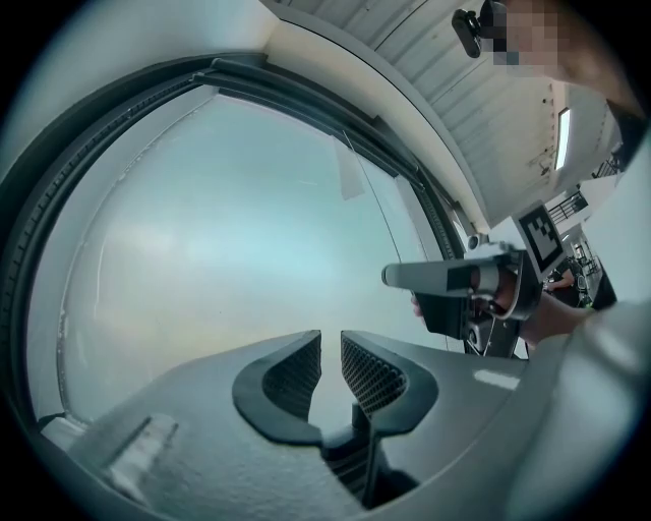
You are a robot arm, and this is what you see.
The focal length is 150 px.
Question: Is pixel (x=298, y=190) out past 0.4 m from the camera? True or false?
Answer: False.

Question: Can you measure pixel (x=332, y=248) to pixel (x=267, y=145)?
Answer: 0.260 m.

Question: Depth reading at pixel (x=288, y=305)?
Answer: 0.176 m.

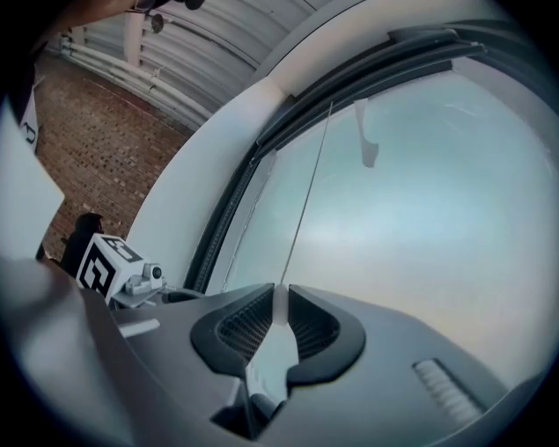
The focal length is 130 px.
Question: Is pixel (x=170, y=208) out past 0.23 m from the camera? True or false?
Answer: True.

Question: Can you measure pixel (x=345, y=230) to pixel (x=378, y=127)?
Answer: 0.240 m.

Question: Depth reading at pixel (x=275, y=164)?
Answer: 0.531 m.

